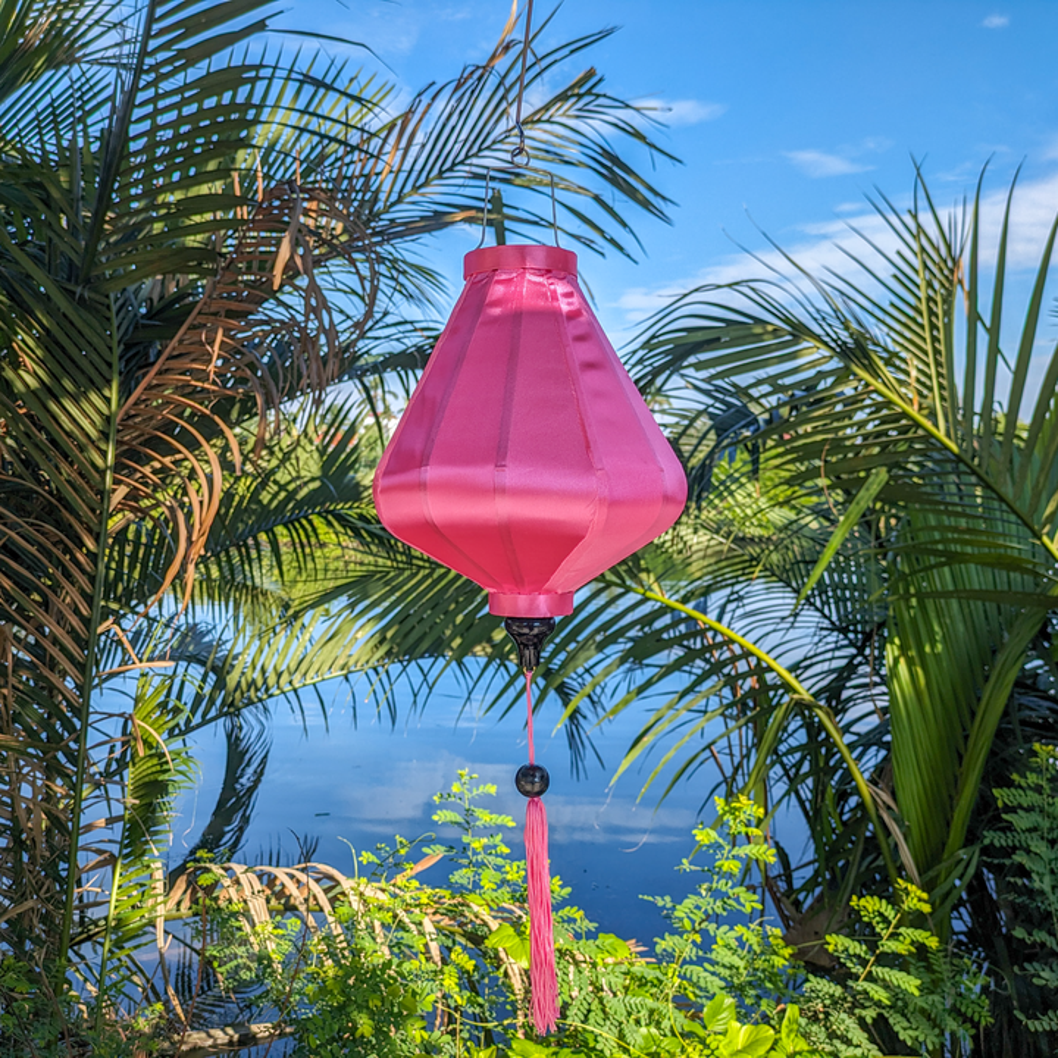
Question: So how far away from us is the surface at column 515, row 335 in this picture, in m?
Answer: Looks like 1.178 m.

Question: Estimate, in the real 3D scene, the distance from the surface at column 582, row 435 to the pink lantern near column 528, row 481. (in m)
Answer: The distance is about 0.070 m.

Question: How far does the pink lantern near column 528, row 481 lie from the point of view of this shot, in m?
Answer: Estimated at 1.098 m.

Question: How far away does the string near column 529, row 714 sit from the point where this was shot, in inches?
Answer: Estimated at 47.7 in.

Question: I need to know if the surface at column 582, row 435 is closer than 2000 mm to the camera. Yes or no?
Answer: yes

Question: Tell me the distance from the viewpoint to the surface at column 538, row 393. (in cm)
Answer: The surface at column 538, row 393 sits about 114.3 cm away.

